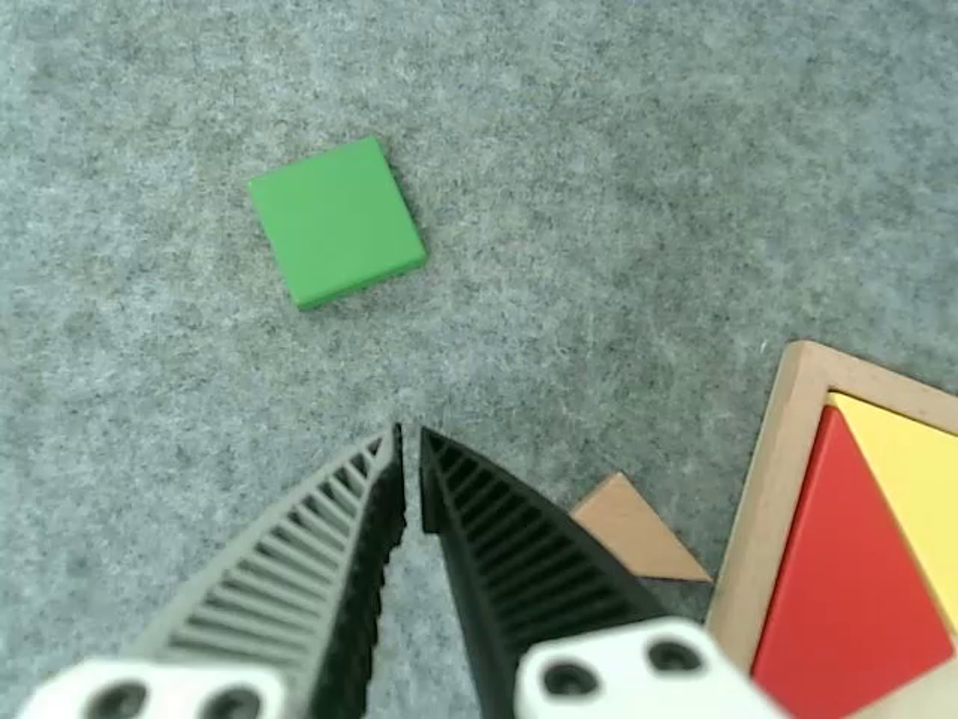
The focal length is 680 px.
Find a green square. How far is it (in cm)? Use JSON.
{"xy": [337, 223], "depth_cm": 17.2}
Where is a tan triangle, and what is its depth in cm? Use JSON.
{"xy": [636, 531], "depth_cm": 16.6}
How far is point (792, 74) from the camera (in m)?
0.196
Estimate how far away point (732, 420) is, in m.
0.178
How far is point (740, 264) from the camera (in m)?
0.184
